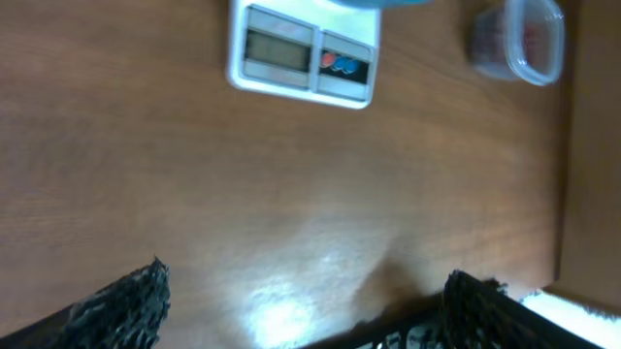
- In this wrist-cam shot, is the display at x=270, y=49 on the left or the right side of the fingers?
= left
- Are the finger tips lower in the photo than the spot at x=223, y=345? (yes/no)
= No.
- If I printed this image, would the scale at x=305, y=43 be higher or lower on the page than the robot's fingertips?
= Higher.
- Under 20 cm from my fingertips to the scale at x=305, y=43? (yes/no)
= No.
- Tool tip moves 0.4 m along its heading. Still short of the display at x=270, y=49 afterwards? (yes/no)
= No.
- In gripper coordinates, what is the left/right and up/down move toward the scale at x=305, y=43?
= Left 0.5 cm, then up 5.5 cm.
